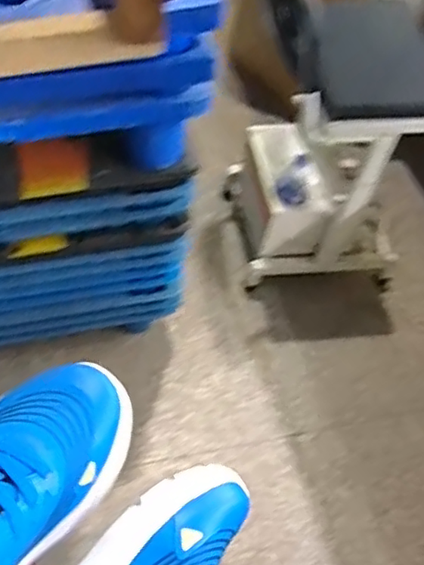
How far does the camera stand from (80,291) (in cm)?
126.3

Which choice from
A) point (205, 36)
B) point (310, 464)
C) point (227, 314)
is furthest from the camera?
point (227, 314)

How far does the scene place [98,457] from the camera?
361 mm

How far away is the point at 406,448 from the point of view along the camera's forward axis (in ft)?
4.668

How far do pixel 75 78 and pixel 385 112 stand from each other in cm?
64.0

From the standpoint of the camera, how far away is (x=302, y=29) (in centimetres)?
115.3

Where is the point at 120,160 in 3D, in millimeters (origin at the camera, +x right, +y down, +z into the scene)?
(-155, -198, 1029)

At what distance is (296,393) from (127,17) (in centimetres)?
98.0

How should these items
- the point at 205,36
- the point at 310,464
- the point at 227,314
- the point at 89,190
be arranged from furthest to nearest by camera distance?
the point at 227,314 > the point at 310,464 > the point at 89,190 > the point at 205,36

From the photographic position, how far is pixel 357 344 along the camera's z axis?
63.18 inches

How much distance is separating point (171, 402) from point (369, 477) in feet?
1.572

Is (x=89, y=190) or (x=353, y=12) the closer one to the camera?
(x=89, y=190)

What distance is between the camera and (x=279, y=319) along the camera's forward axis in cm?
163.7

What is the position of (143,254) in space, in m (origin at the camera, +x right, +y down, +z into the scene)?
(-0.140, -0.051, 1.218)

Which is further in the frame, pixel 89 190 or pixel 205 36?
pixel 89 190

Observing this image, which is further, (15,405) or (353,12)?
(353,12)

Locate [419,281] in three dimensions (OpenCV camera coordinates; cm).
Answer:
(55.2, 0.9, 174.0)

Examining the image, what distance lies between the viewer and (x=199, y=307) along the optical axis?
159.9 cm

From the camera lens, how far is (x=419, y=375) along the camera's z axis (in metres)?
1.567

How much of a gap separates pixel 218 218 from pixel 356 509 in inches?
35.11

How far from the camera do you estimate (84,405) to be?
361 millimetres

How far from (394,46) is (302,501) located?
0.986 metres

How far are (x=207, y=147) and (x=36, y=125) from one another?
106.6 centimetres
